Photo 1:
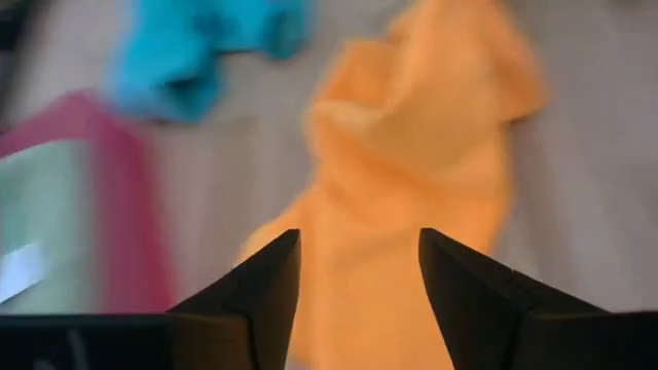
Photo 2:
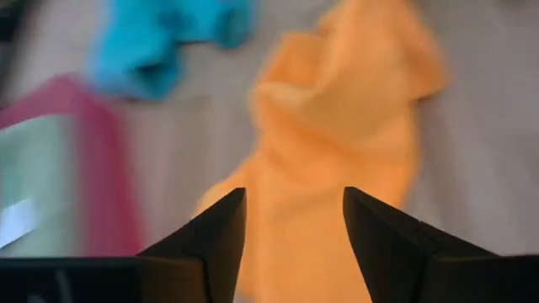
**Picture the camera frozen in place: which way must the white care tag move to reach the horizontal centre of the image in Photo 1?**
right

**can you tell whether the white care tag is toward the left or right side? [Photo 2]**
left

